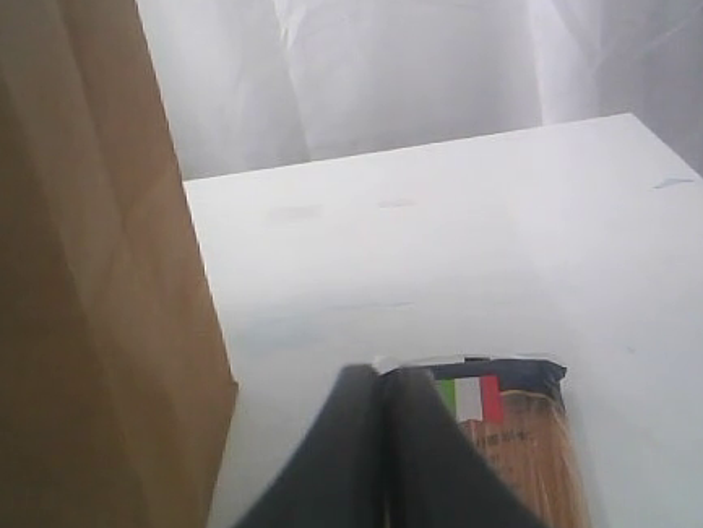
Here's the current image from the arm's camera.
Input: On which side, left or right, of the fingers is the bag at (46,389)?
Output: left
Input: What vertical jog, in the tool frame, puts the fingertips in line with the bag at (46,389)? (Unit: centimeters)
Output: down 7.2
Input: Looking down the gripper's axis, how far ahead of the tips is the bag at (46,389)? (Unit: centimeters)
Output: 12.8
